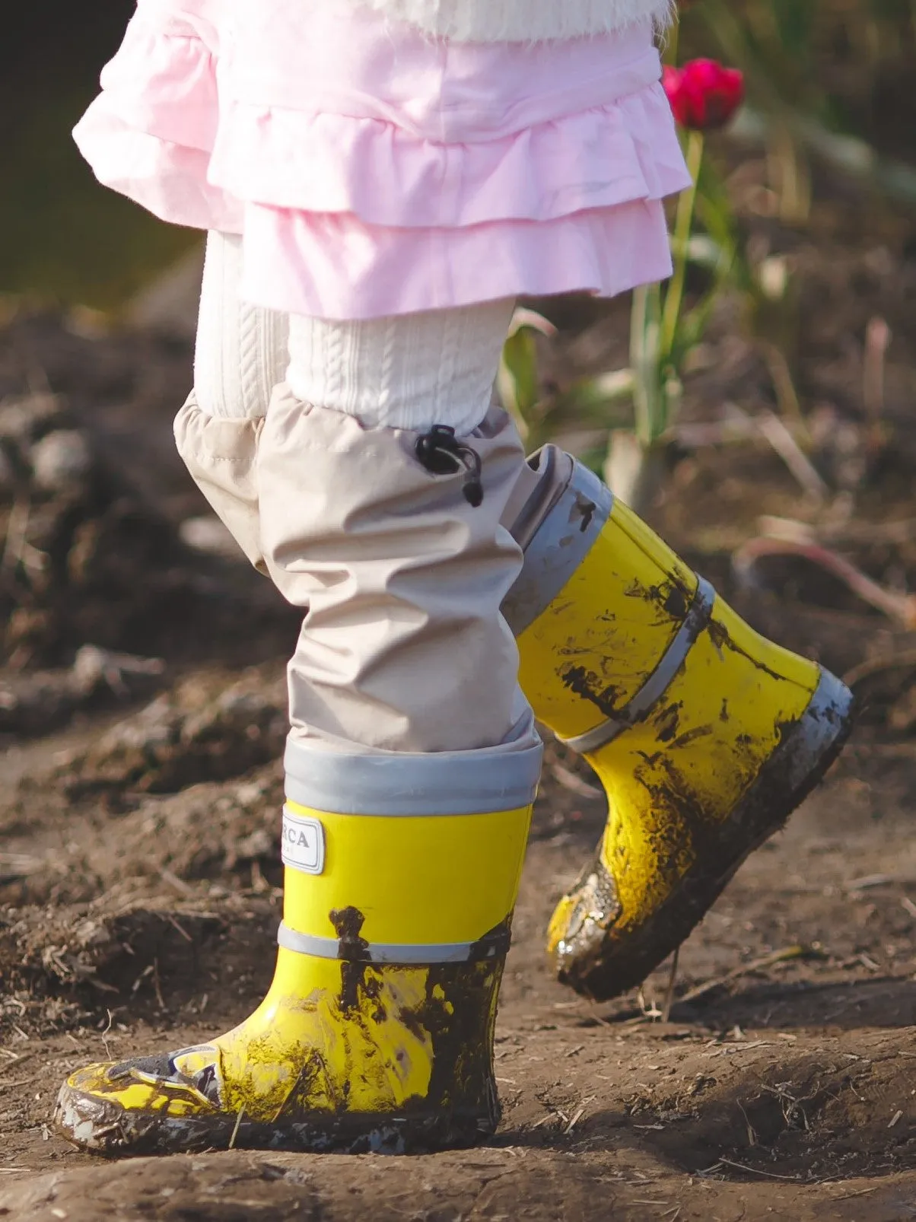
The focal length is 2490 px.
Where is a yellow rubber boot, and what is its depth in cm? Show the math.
Pixel: (655, 721)
Endpoints: (581, 467), (689, 931)
Size in the image = sqrt((689 - 581)**2 + (931 - 467)**2) = 476 px
Actual size ~ 20.5 cm
Distance = focal length * actual size / size in the image = 2490 * 20.5 / 476 = 107.2 cm
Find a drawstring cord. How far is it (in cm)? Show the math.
Pixel: (452, 459)
Endpoints: (425, 433), (482, 502)
Size in the image = sqrt((482 - 425)**2 + (502 - 433)**2) = 89 px
Actual size ~ 3.3 cm
Distance = focal length * actual size / size in the image = 2490 * 3.3 / 89 = 92.3 cm
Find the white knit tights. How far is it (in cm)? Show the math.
Pixel: (343, 356)
Endpoints: (197, 338), (494, 375)
Size in the image = sqrt((494 - 197)**2 + (375 - 338)**2) = 299 px
Actual size ~ 11.1 cm
Distance = focal length * actual size / size in the image = 2490 * 11.1 / 299 = 92.4 cm
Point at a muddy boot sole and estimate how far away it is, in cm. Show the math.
Pixel: (243, 1133)
Endpoints: (52, 1122), (492, 1133)
Size in the image = sqrt((492 - 52)**2 + (1133 - 1122)**2) = 440 px
Actual size ~ 16.6 cm
Distance = focal length * actual size / size in the image = 2490 * 16.6 / 440 = 93.9 cm
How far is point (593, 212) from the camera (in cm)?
90.7
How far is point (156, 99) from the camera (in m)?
0.933
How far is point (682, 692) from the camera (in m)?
1.058
